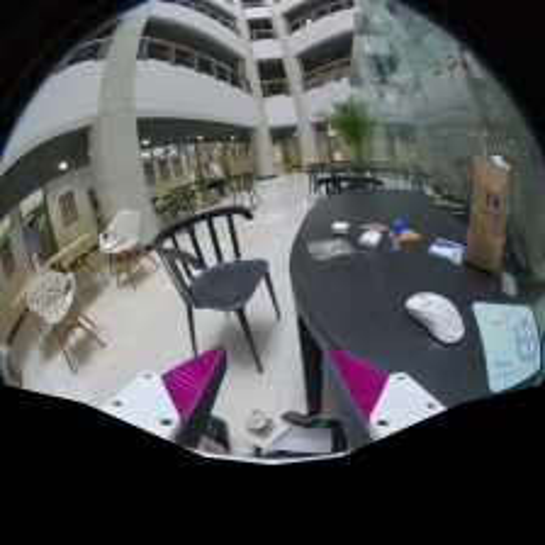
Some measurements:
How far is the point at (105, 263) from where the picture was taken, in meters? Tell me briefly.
Looking through the camera, the point at (105, 263) is about 3.230 m away.
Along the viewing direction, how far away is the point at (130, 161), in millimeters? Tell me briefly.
In camera coordinates, the point at (130, 161) has a depth of 2476 mm.
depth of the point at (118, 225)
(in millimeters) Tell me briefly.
Seen from the camera, the point at (118, 225) lies at a depth of 2233 mm.
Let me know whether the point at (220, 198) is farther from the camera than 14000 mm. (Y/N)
N
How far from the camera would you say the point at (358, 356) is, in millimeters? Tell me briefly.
The point at (358, 356) sits 256 mm from the camera.
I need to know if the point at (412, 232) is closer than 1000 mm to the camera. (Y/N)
Y
